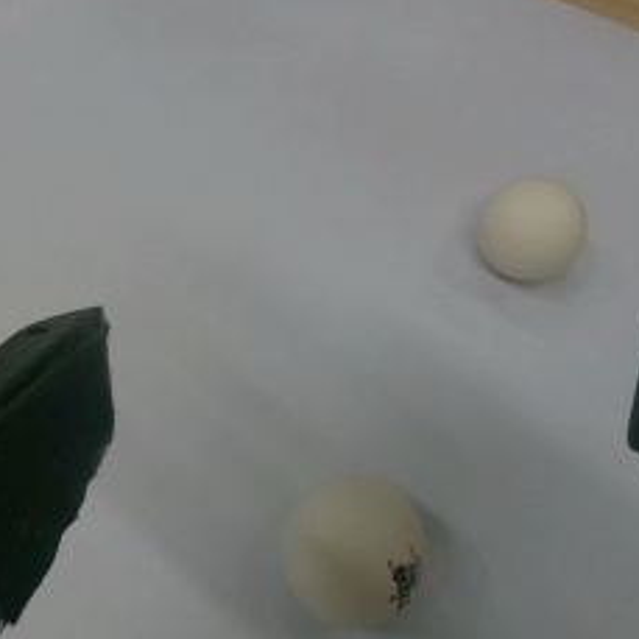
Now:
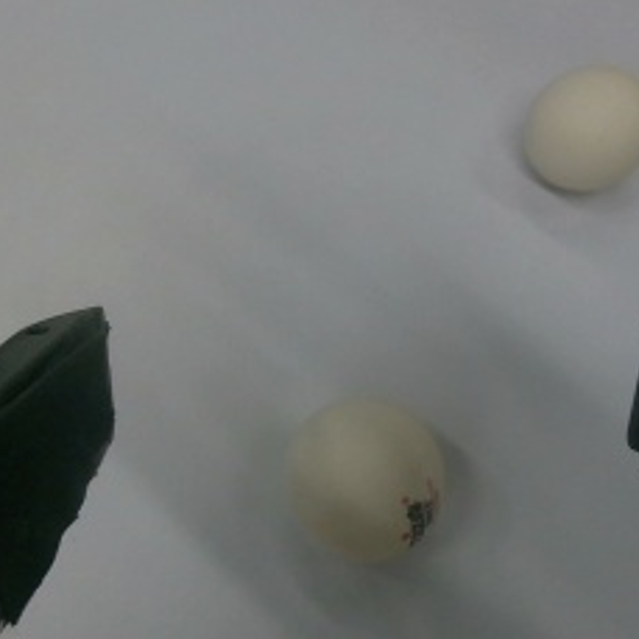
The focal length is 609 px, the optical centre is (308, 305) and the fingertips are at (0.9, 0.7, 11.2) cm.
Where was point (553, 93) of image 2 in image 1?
[498, 199]
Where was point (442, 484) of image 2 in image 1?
[423, 550]
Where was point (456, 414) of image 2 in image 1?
[435, 486]
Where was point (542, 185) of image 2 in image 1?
[498, 277]
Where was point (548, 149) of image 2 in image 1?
[499, 245]
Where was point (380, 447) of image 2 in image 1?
[365, 516]
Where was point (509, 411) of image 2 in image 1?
[483, 480]
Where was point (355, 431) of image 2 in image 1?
[342, 502]
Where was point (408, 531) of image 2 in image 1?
[395, 593]
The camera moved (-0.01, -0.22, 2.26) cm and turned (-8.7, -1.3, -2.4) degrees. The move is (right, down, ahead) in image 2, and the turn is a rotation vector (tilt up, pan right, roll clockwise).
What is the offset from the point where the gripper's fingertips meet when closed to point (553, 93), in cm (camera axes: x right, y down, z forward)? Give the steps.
Match in image 1: (498, 199)
Lens distortion: small
With the camera's turn undone = (498, 199) rotated by (8.7, 1.3, 2.4) degrees = (527, 108)
Parallax in x = 527 - 553 = -26 px
Pixels from centre = 527 - 308 = 219 px
Depth = (focal length * move right - pixels from centre * move ahead) / parallax = (609 * (-0.01) - 219 * 2.26) / (-26) = (-6.09 - 494.94) / (-26) = -501.03 / (-26) = 19.3 cm
Right of the camera = (x - centre x) * depth / focal length = (553 - 308) * 19.3 / 609 = 7.8 cm
Down from the camera = (y - centre y) * depth / focal length = (93 - 305) * 19.3 / 609 = -6.7 cm
Offset = (right, down, depth) - fingertips = (7.8, -6.7, 19.3) - (0.9, 0.7, 11.2) = (6.9, -7.4, 8.1) cm
Between the fingers? no
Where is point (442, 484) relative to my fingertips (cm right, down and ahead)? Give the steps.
Match in image 1: (423, 550)
Lens distortion: small
With the camera's turn undone = (423, 550) rotated by (8.7, 1.3, 2.4) degrees = (423, 453)
Parallax in y = 453 - 484 = -31 px
Pixels from centre = 453 - 305 = 148 px
Depth = (focal length * move down - pixels from centre * move ahead) / parallax = (609 * (-0.22) - 148 * 2.26) / (-31) = (-133.98 - 334.48) / (-31) = -468.46 / (-31) = 15.1 cm
Right of the camera = (x - centre x) * depth / focal length = (442 - 308) * 15.1 / 609 = 3.3 cm
Down from the camera = (y - centre y) * depth / focal length = (484 - 305) * 15.1 / 609 = 4.4 cm
Offset = (right, down, depth) - fingertips = (3.3, 4.4, 15.1) - (0.9, 0.7, 11.2) = (2.4, 3.7, 3.9) cm
Between the fingers? no
